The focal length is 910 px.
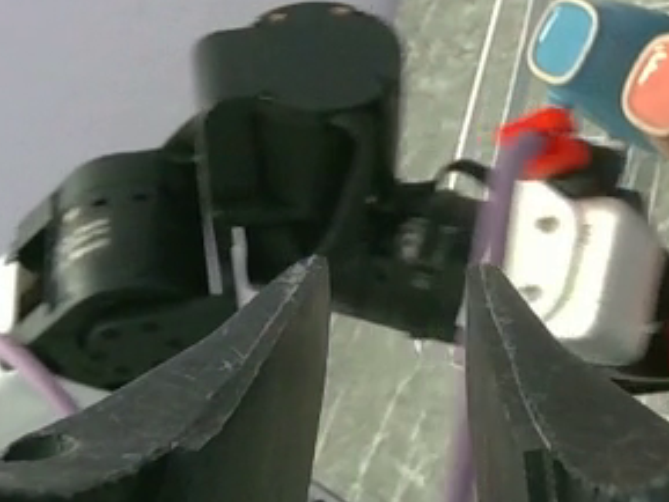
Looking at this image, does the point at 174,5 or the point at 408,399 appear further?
the point at 174,5

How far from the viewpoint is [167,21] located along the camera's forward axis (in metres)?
0.898

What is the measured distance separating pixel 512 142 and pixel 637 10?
0.952ft

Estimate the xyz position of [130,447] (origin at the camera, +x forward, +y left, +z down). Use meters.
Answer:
(0.079, 0.017, 0.016)

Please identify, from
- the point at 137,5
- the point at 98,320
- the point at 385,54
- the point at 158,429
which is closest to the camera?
the point at 158,429

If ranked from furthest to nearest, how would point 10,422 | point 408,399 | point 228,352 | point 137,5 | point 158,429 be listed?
point 137,5
point 408,399
point 10,422
point 228,352
point 158,429

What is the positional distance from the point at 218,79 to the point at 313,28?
36 millimetres

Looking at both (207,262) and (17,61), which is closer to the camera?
(207,262)

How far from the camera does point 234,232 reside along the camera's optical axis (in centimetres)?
33.4

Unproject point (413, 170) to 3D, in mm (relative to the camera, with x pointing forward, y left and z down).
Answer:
(875, -77, -79)

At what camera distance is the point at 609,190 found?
24.5 centimetres

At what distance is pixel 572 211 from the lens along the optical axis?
24.1 cm

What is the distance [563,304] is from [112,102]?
0.711 meters

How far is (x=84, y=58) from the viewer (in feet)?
2.834

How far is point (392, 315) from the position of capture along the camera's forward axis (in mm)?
342

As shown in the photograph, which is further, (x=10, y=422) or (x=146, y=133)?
(x=146, y=133)

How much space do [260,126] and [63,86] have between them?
24.40 inches

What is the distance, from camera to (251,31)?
29.6 cm

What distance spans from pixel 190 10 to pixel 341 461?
1.517ft

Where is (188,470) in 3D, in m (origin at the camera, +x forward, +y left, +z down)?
(0.072, 0.011, 0.016)

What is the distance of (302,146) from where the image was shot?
0.293m

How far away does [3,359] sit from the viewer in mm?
348

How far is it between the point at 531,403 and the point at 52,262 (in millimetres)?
287
